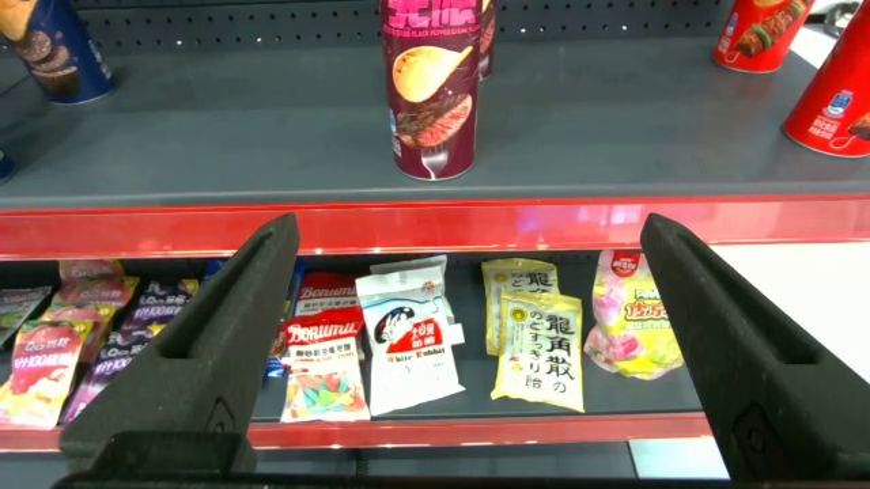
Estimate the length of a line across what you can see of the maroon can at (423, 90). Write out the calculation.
Actual size: about 5.9 cm
Endpoints: (388, 90), (476, 90)
Apparent size = 476 - 388 = 88 px
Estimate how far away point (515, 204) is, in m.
0.325
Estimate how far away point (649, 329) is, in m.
0.619
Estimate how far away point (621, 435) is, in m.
0.647
